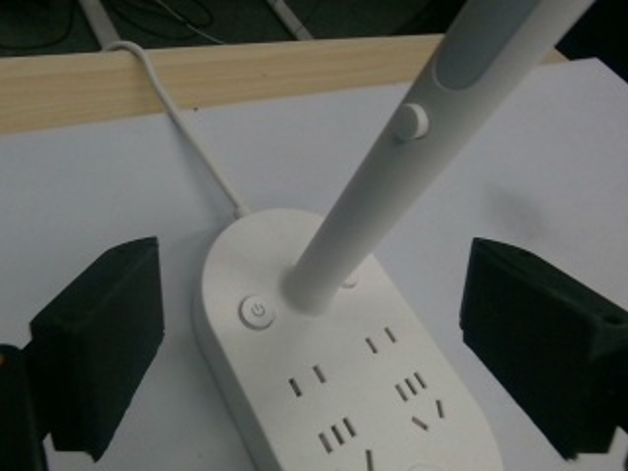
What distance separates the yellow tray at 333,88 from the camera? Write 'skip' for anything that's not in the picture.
skip
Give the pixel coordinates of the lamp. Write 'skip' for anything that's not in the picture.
369,324
